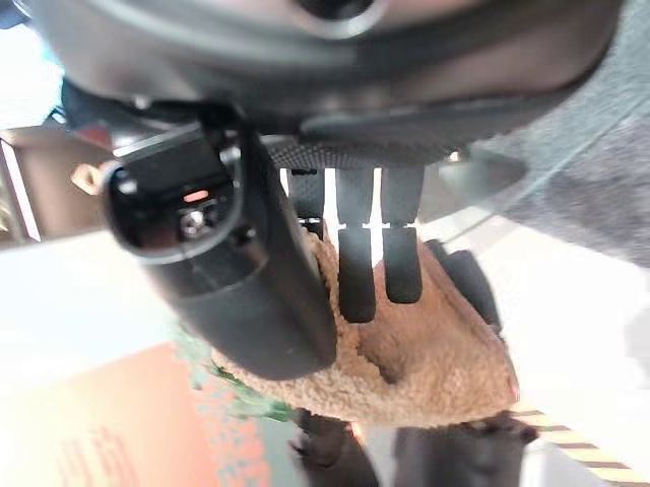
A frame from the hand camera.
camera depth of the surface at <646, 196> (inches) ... 19
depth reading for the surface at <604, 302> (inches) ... 23
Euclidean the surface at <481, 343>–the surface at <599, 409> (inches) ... 31
